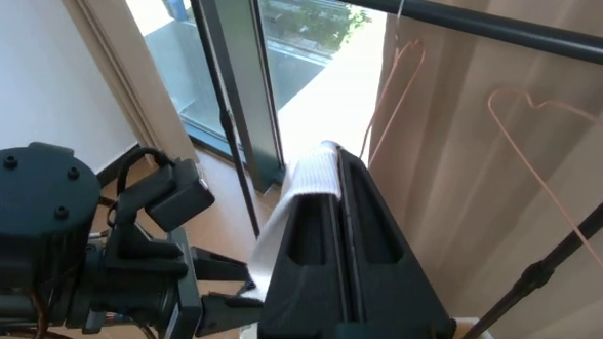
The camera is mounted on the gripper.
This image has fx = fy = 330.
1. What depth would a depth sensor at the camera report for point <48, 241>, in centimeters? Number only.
19.6
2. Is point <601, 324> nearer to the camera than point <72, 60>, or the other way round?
point <601, 324>
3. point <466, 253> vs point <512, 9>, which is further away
point <466, 253>
